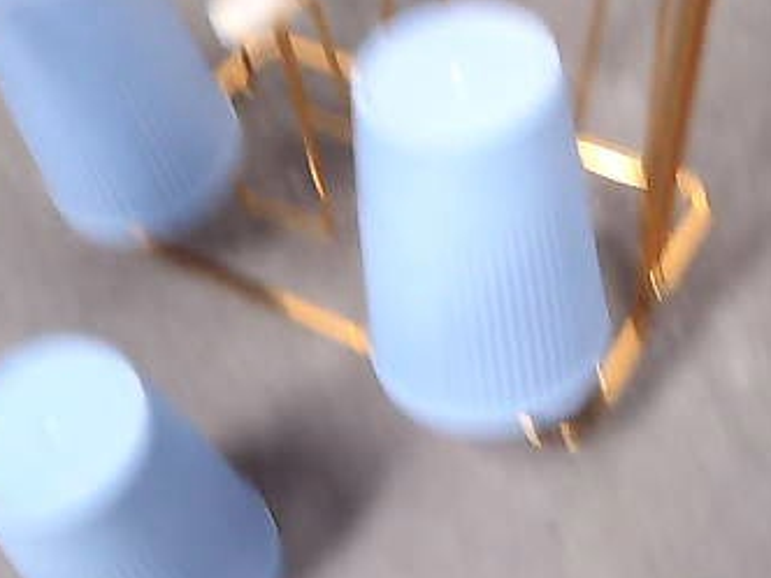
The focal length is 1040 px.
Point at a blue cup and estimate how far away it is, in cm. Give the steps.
Position in the image: (124, 117)
Endpoints: (8, 99), (178, 14)
Apparent size = √((178 − 8)² + (99 − 14)²) = 190 px
Real size ≈ 6.5 cm
Depth = focal length × real size ÷ apparent size = 1040 × 6.5 ÷ 190 = 35.6 cm
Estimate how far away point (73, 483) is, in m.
0.28
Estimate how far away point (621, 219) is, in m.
0.43
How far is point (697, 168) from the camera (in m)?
0.43
